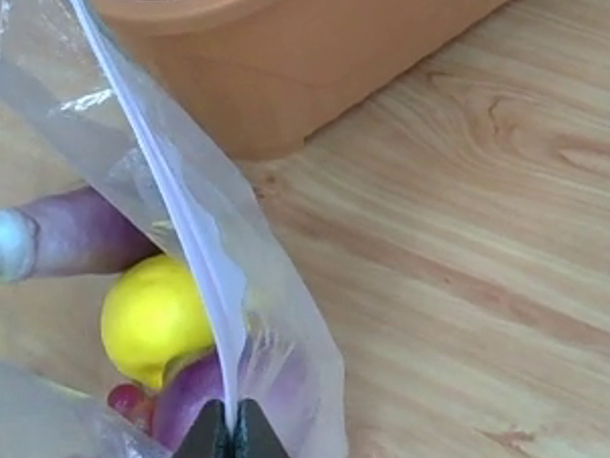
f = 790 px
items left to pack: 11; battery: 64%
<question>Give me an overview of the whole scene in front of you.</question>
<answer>A clear plastic bag with a whitish strip along its opening takes up the left side of the view, with a bright yellow item, purple items and something small and red in or around it. An orange-brown container stands at the top, and dark gripper tips are at the bottom by the bag's edge. The rest of the view is a light wood-grain surface.</answer>
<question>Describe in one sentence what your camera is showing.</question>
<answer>An open clear plastic bag holding a yellow item and some purple items lies on a wood-grain surface beside an orange-brown container, with dark gripper tips at the bag's edge.</answer>
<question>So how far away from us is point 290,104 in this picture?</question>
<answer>15.9 inches.</answer>
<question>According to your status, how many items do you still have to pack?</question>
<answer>11 items</answer>
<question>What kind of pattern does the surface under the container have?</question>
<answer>Wood grain with wavy lines</answer>
